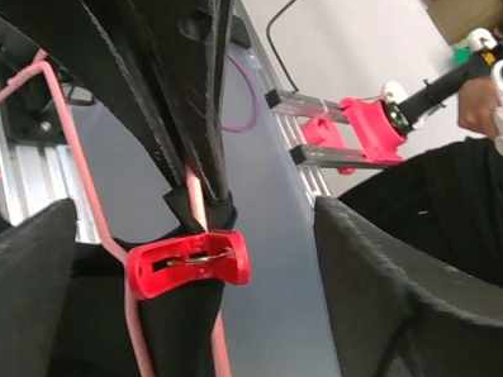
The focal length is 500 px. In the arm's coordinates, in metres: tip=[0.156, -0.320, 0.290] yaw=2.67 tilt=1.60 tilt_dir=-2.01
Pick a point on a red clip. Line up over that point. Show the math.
Red clip: pixel (160, 267)
Spot straight below the gripper: (176, 214)
Gap right in the image ≈ -0.007 m
Gap up in the image ≈ -0.022 m
Image right, in the arm's axes = (cos(yaw), sin(yaw)) = (cos(2.67), sin(2.67)) = (-0.891, 0.454)
Image up, in the arm's axes = (-sin(yaw), cos(yaw)) = (-0.454, -0.891)
Move = gap right · image right + gap up · image up = -0.007 · (-0.891, 0.454) + (-0.022) · (-0.454, -0.891) = (0.016, 0.016) m
Target = tip + move = (0.156, -0.320) + (0.016, 0.016) = (0.172, -0.304) m
Length of the move = √(0.016² + 0.016²) = 0.023 m
Lined up already (within 0.02 m)? 0.023 ≥ 0.02, so no
